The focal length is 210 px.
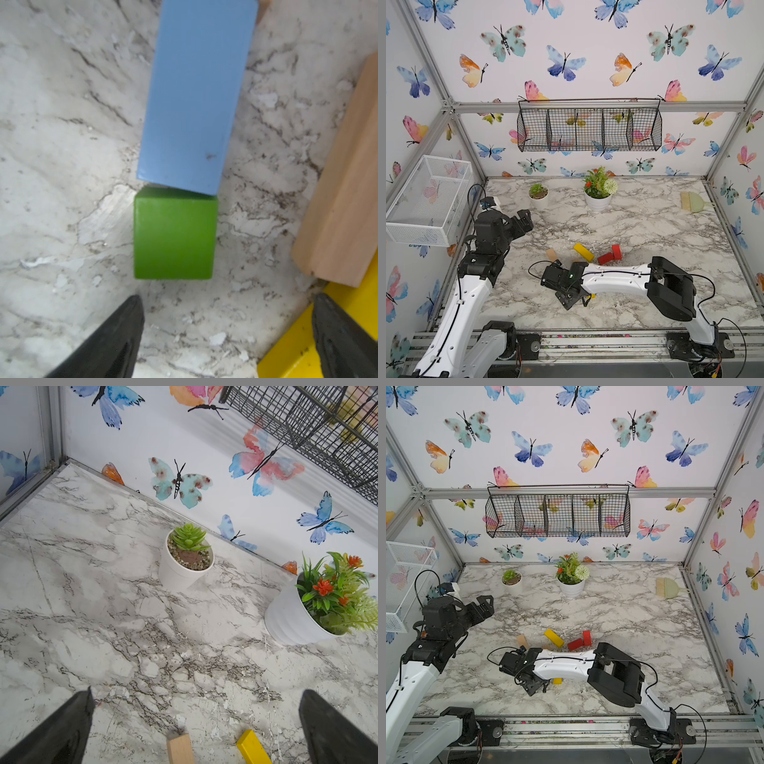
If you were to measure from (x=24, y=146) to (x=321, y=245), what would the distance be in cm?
12.1

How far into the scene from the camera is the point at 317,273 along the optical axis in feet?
0.272

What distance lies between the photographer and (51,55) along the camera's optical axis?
82mm

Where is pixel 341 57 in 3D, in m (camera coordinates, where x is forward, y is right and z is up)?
(0.078, 0.063, 0.050)

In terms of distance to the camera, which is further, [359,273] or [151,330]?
[151,330]

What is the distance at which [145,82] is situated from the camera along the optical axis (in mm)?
83

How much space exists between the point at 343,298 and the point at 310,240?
0.034 metres

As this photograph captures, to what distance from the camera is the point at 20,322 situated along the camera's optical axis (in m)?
0.106

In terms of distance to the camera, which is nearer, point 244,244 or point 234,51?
point 234,51

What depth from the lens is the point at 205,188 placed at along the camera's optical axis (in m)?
0.076

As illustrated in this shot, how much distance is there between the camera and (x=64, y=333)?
10.7 centimetres

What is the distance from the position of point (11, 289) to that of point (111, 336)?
0.175ft

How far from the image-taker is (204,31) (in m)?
0.065

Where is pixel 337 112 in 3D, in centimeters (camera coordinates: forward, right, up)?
(8.3, 6.4, 3.1)

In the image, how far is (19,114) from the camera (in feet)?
0.286

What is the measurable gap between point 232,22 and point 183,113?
0.030m

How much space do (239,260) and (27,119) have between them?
9.9cm

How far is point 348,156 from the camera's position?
0.243 feet

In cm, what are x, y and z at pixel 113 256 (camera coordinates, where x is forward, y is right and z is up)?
(9.9, -3.2, -2.7)

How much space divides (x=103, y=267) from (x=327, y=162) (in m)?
0.107

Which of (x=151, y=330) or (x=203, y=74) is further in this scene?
(x=151, y=330)
